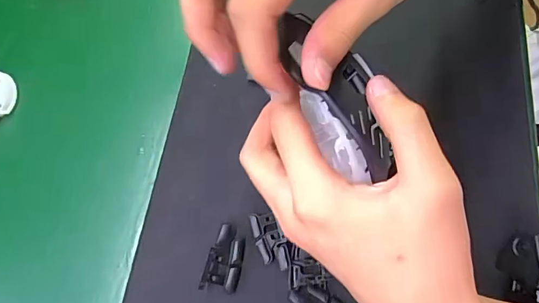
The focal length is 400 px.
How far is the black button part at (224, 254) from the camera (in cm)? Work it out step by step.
Edges: (225, 223), (205, 288)
True size ~ 4.7 cm
Size in pixels = sqrt((225 - 205)**2 + (288 - 223)**2) = 68 px
Depth = focal length * true size / size in pixels = 400 * 4.7 / 68 = 27.6 cm
